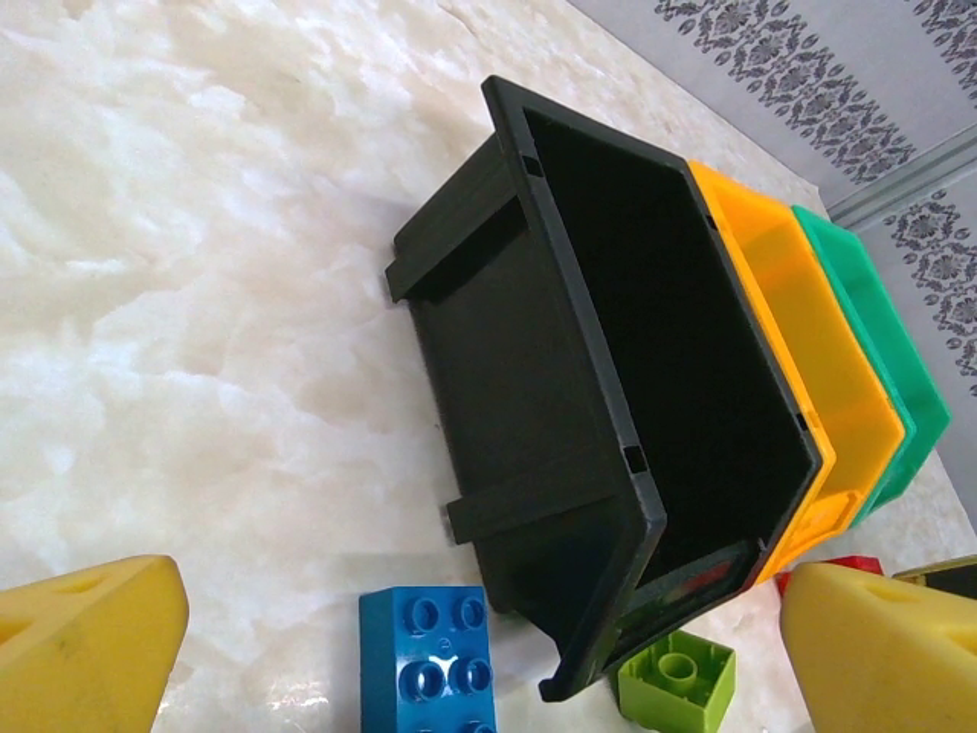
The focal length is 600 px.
Getting the fingertips onto the blue two-by-two brick at (428,665) requires moving 0.6 inches to the left, 2.6 inches down and 1.5 inches forward.
The left/right displacement of the lime green single-stud brick at (680,672) relative to the tool tip is 2.8 inches to the right.
The end-effector-frame vertical offset from the gripper line to the lime green single-stud brick at (680,672) comes out to 4.7 inches down.
